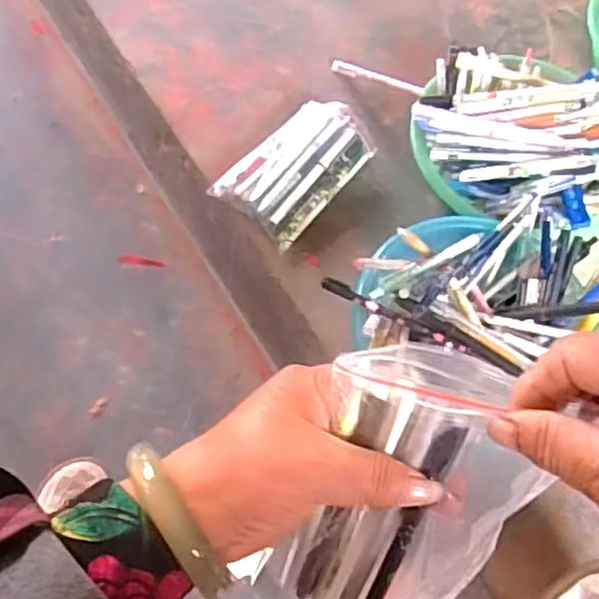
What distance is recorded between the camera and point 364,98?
0.819m

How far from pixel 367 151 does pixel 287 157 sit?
0.093m

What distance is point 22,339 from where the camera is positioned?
32.75 inches

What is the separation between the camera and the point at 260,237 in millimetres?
716

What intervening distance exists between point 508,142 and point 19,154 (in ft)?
2.126

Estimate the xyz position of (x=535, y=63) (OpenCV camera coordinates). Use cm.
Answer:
(25.9, -25.9, 76.2)

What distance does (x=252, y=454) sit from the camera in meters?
0.275

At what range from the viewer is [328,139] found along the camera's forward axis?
0.738m

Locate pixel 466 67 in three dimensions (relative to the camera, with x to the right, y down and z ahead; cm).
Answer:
(17.7, -24.6, 73.6)

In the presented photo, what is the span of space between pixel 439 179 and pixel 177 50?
35.1 cm

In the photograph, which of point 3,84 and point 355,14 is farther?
point 3,84

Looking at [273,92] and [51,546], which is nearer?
[51,546]

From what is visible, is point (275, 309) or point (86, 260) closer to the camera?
point (275, 309)

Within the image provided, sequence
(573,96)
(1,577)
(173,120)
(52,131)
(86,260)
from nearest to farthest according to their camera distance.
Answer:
1. (1,577)
2. (573,96)
3. (173,120)
4. (86,260)
5. (52,131)

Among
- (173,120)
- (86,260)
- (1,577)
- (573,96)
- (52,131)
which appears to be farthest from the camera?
(52,131)

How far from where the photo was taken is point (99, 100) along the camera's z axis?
3.266 ft

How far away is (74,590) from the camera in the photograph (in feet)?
0.847

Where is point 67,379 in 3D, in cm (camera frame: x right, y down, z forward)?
(-27.2, 9.4, 80.9)

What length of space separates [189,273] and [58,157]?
255 millimetres

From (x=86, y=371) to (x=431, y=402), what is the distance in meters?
0.606

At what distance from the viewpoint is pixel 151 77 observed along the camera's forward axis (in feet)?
2.608

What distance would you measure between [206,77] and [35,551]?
0.650 meters

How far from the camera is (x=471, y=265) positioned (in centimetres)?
66.1
